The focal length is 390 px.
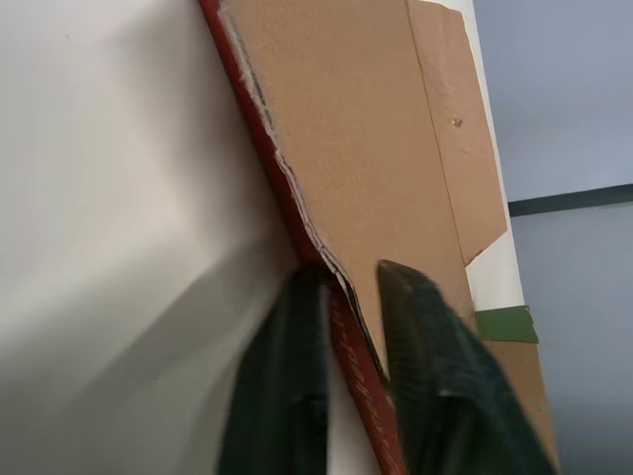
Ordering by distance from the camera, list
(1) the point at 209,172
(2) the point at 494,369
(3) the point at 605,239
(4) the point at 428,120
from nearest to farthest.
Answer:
(2) the point at 494,369 → (1) the point at 209,172 → (4) the point at 428,120 → (3) the point at 605,239

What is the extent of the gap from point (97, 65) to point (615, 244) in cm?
103.0

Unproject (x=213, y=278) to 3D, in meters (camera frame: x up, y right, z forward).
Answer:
(-0.009, -0.023, 0.090)

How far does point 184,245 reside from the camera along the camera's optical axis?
85mm

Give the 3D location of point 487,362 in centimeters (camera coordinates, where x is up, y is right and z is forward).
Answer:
(-2.1, 2.9, 6.6)

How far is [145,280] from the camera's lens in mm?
77

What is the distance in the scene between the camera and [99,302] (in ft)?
0.234

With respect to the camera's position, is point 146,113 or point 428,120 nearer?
point 146,113

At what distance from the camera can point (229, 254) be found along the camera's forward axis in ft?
0.307

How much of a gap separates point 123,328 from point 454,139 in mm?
280

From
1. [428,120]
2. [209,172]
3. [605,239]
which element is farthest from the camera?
[605,239]

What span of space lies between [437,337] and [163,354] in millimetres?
53

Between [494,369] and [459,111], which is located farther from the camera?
[459,111]

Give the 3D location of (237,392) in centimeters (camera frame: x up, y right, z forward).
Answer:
(-2.5, -1.2, 6.3)

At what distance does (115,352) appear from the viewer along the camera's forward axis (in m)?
0.072

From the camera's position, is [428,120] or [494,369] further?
[428,120]

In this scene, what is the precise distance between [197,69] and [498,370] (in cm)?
8.8

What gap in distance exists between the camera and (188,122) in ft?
0.289

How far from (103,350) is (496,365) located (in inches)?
2.74

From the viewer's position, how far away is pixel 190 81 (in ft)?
0.291

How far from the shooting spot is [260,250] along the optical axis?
3.96 inches

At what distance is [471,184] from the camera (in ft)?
1.040
